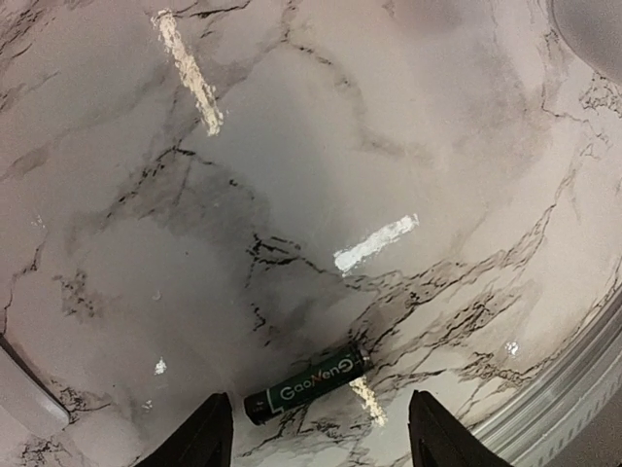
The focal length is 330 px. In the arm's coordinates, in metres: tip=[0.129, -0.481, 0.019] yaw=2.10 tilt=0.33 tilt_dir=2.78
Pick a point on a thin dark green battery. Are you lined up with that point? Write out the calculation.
Thin dark green battery: pixel (351, 362)
Spot straight below the gripper: (318, 405)
Gap right in the image ≈ 0.011 m
Gap up in the image ≈ 0.015 m
Image right, in the arm's axes = (cos(yaw), sin(yaw)) = (cos(2.10), sin(2.10)) = (-0.505, 0.863)
Image up, in the arm's axes = (-sin(yaw), cos(yaw)) = (-0.863, -0.505)
Move = gap right * image right + gap up * image up = 0.011 * (-0.505, 0.863) + 0.015 * (-0.863, -0.505) = (-0.018, 0.002) m
Goal = tip + move = (0.129, -0.481) + (-0.018, 0.002) = (0.111, -0.479) m
Length of the move = sqrt((-0.018)^2 + 0.002^2) = 0.018 m
Lined up (within 0.02 m)? 0.018 < 0.02, so yes
